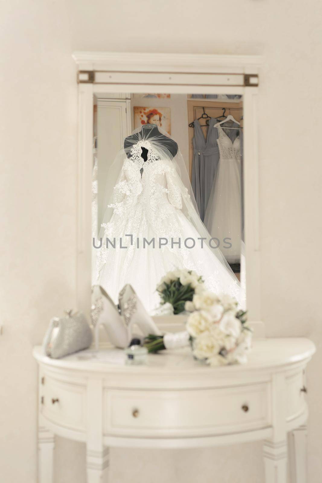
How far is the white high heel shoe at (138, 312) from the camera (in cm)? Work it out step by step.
Edge pixels: (127, 284), (158, 335)
Physical span across the view: about 23.6 cm
Span in the image = sqrt((158 - 127)^2 + (335 - 284)^2) = 60 px
Focal length: about 420 px
Distance = focal length * physical span / span in the image = 420 * 23.6 / 60 = 165.2 cm
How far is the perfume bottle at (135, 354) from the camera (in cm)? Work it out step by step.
Edge pixels: (125, 355), (147, 355)
Physical span across the view: about 7.8 cm
Span in the image = 147 - 125 = 22 px
Distance = focal length * physical span / span in the image = 420 * 7.8 / 22 = 148.9 cm
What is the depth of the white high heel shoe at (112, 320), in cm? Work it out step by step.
Edge pixels: (93, 286), (126, 347)
Physical span across the view: about 27.5 cm
Span in the image = sqrt((126 - 93)^2 + (347 - 286)^2) = 69 px
Distance = focal length * physical span / span in the image = 420 * 27.5 / 69 = 167.4 cm
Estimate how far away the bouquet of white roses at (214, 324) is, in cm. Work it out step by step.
Edge pixels: (218, 295), (218, 365)
Physical span across the view: about 24.3 cm
Span in the image = 365 - 295 = 70 px
Distance = focal length * physical span / span in the image = 420 * 24.3 / 70 = 145.8 cm
